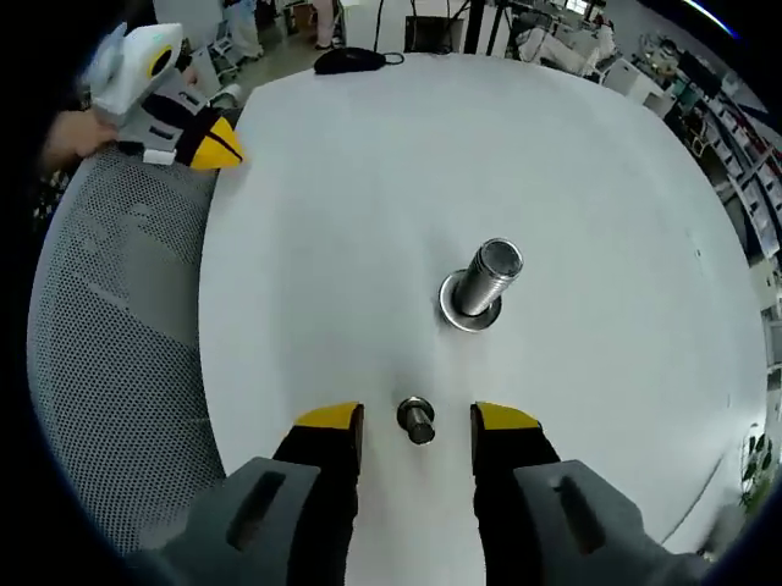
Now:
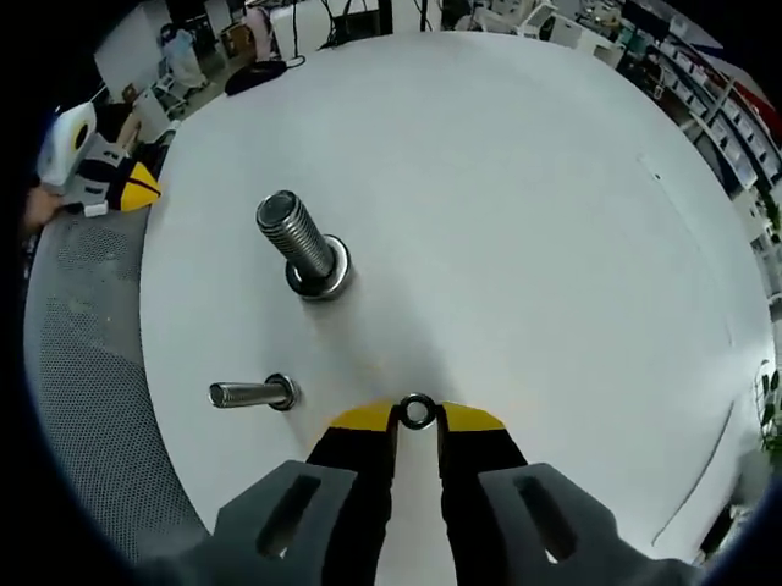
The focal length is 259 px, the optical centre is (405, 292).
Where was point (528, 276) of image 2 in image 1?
[607, 334]
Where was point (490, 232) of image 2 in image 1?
[588, 293]
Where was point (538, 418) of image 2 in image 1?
[596, 444]
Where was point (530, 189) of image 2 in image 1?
[614, 259]
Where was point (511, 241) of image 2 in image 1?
[600, 303]
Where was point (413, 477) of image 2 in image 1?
hidden
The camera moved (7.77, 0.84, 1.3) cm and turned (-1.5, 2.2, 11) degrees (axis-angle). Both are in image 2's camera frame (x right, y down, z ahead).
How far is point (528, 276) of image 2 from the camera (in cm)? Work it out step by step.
In image 1: (607, 334)
Lens distortion: too large to triangulate
Depth ≈ 14.7 cm
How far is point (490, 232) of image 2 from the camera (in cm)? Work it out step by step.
In image 1: (588, 293)
Lens distortion: too large to triangulate
Depth ≈ 15.6 cm
